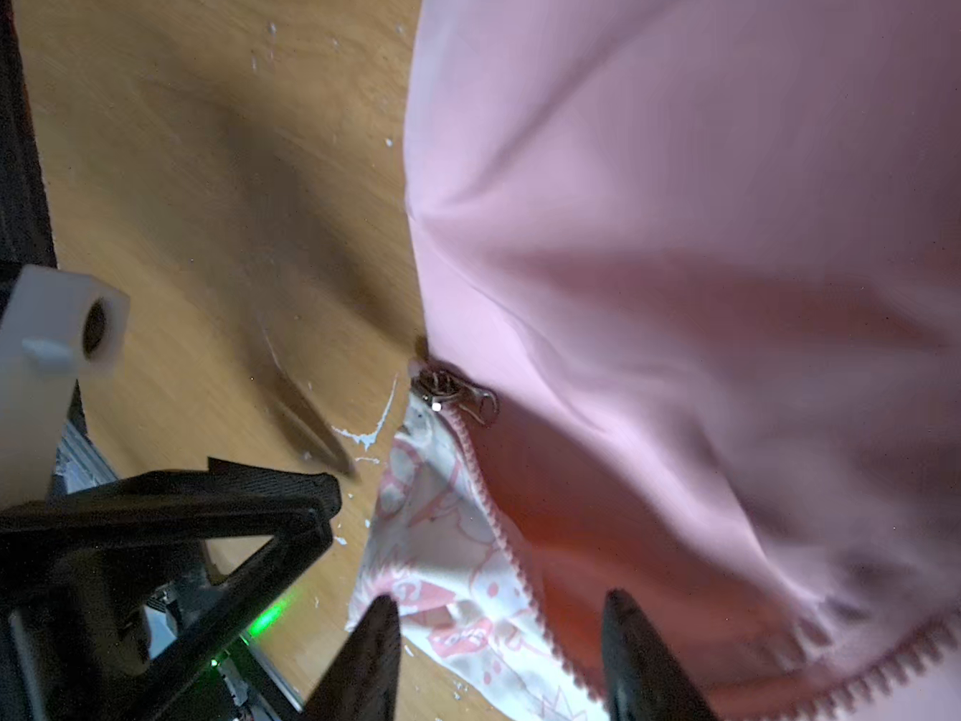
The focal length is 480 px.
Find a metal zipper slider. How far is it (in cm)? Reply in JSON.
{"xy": [439, 387], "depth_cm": 16.8}
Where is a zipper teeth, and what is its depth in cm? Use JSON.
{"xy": [913, 659], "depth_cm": 9.9}
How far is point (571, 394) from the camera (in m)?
0.14
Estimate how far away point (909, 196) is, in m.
0.09
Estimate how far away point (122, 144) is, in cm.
26.0
